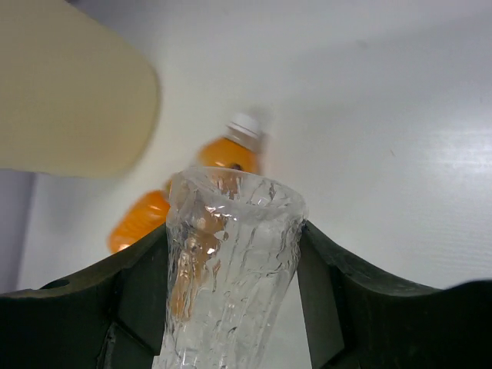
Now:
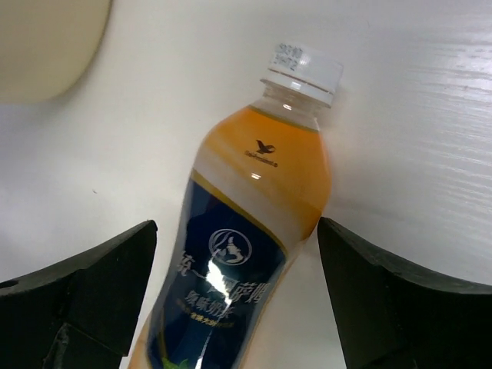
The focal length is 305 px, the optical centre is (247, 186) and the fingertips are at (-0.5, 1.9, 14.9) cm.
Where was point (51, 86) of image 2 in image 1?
[117, 164]
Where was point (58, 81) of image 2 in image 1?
[121, 160]
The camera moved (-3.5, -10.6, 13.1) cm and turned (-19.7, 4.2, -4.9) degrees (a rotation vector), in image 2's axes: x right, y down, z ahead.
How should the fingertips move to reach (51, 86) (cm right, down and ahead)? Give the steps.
Match in image 1: (117, 164)
Lens distortion: small
Corrected for the turn = (117, 164) rotated by (19.7, -4.2, 4.9) degrees = (82, 34)
Shift in y = 34 - 86 = -52 px
Pixels from centre = 34 - 186 = -152 px
Depth = (focal length × move down - pixels from centre × move ahead) / shift = (305 × (-10.6) - (-152) × 13.1) / (-52) = (-3233 - (-1991.2)) / (-52) = -1241.8 / (-52) = 23.9 cm
Right of the camera ≈ -15.6 cm
Down from the camera ≈ -7.9 cm
Offset = (right, down, depth) - fingertips = (-15.6, -7.9, 23.9) - (-0.5, 1.9, 14.9) = (-15.1, -9.8, 9.0) cm
If I closed now, would that point be between the fingertips? no
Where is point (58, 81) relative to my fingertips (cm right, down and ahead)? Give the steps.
Match in image 1: (121, 160)
Lens distortion: small
Corrected for the turn = (121, 160) rotated by (19.7, -4.2, 4.9) degrees = (87, 30)
Shift in y = 30 - 81 = -51 px
Pixels from centre = 30 - 186 = -156 px
Depth = (focal length × move down - pixels from centre × move ahead) / shift = (305 × (-10.6) - (-156) × 13.1) / (-51) = (-3233 - (-2043.6)) / (-51) = -1189.4 / (-51) = 23.3 cm
Right of the camera ≈ -14.7 cm
Down from the camera ≈ -8.2 cm
Offset = (right, down, depth) - fingertips = (-14.7, -8.2, 23.3) - (-0.5, 1.9, 14.9) = (-14.2, -10.1, 8.4) cm
If I closed now, would that point be between the fingertips? no
